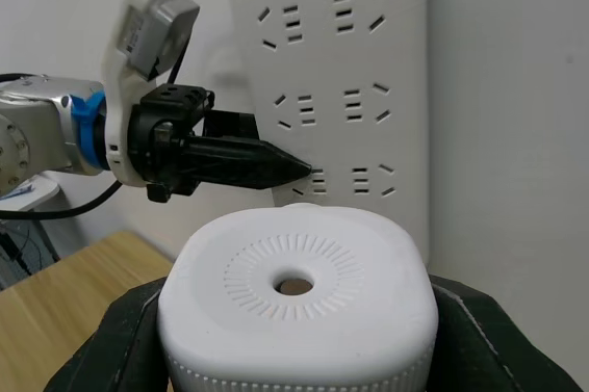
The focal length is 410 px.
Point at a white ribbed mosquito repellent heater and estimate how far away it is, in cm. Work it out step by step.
Pixel: (299, 308)
Edges: (164, 349), (432, 349)
Size in pixels = 432 - 164 = 268 px
True size ~ 4.8 cm
Depth = focal length * true size / size in pixels = 410 * 4.8 / 268 = 7.3 cm
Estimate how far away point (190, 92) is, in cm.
23.9
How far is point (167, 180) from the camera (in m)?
0.234
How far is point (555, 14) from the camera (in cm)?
15.4
